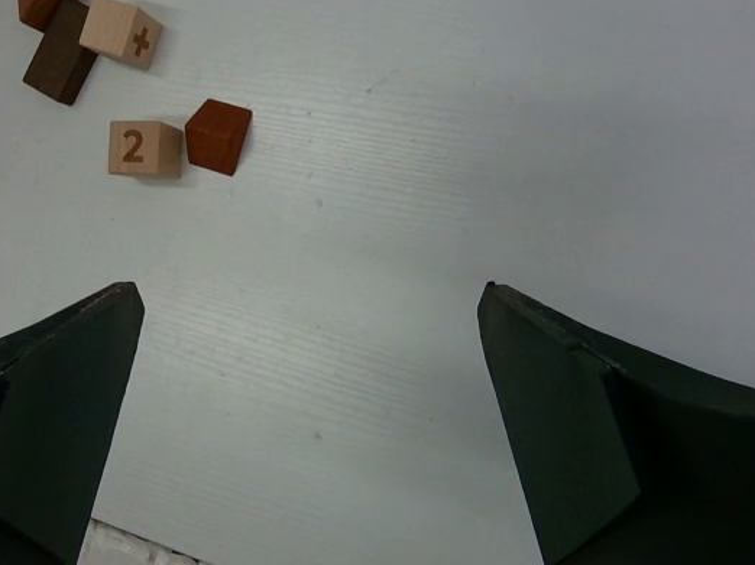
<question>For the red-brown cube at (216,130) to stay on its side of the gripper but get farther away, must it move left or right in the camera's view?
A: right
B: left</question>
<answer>B</answer>
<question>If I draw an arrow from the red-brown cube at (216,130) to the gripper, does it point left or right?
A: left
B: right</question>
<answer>B</answer>
